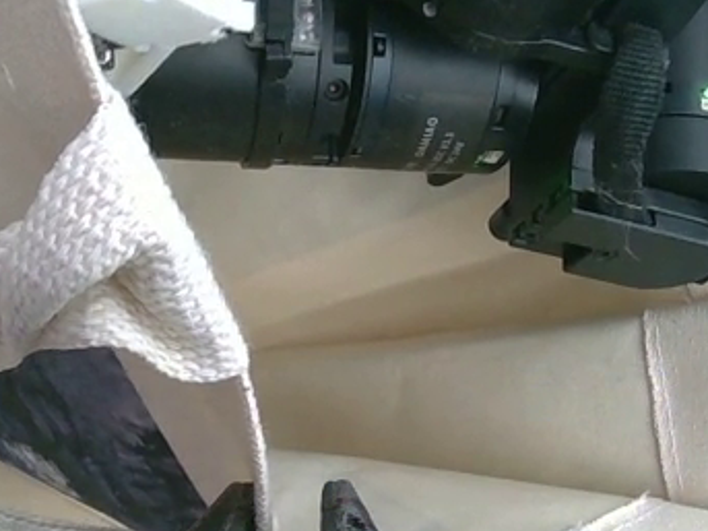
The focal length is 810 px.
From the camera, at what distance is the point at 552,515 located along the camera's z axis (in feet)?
0.820

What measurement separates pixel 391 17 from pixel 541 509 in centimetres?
15.9

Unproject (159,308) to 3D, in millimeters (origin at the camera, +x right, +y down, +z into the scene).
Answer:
(-25, 6, 101)

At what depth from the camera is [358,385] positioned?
35.1cm

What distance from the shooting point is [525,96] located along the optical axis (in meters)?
0.216

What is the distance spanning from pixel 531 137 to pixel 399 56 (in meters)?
0.047

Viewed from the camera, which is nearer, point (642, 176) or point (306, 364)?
point (642, 176)

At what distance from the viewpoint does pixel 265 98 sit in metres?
0.197

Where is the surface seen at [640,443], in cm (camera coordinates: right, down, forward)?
(9.8, 6.1, 27.2)

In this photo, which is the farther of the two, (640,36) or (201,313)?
(640,36)

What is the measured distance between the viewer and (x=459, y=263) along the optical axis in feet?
1.011

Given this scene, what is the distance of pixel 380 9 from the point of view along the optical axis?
0.649ft

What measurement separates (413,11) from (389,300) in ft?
0.506

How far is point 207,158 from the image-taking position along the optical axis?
21.2 centimetres

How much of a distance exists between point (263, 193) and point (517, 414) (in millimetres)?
136

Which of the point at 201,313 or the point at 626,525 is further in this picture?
the point at 626,525

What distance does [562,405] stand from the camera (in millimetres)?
291

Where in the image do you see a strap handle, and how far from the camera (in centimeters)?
(77, 253), 9.3 centimeters
